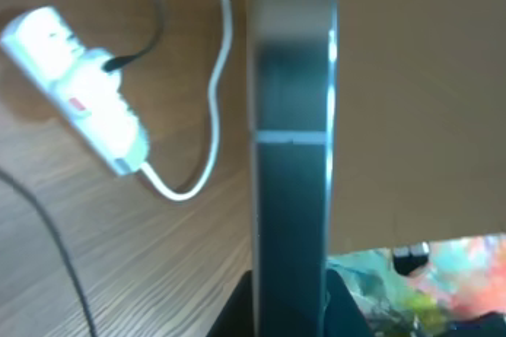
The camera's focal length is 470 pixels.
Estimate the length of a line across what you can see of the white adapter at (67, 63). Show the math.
Real size ≈ 20.4 cm
Edges: (23, 15), (147, 152)
Size in the image = sqrt((147 - 23)^2 + (152 - 15)^2) = 185 px
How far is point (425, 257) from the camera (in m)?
1.50
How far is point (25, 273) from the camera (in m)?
0.42
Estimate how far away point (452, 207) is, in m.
0.99
